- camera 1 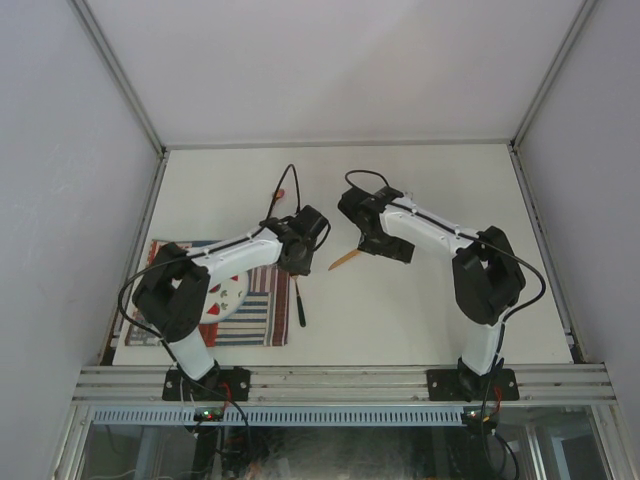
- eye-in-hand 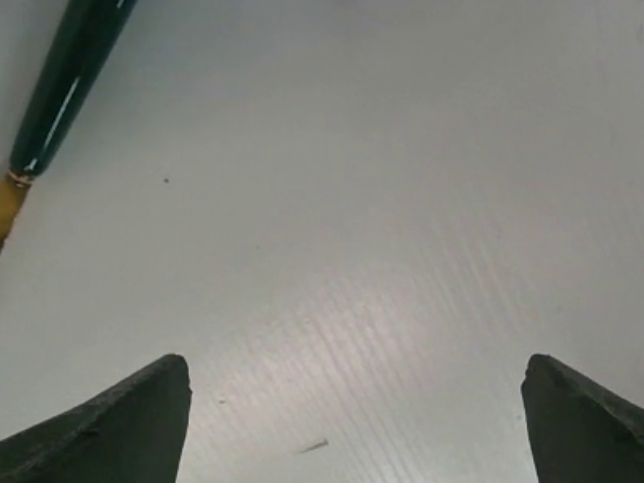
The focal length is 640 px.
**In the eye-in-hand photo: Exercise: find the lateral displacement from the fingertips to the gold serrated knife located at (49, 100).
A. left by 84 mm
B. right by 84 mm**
A

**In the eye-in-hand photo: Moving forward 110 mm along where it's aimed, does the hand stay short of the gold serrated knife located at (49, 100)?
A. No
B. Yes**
A

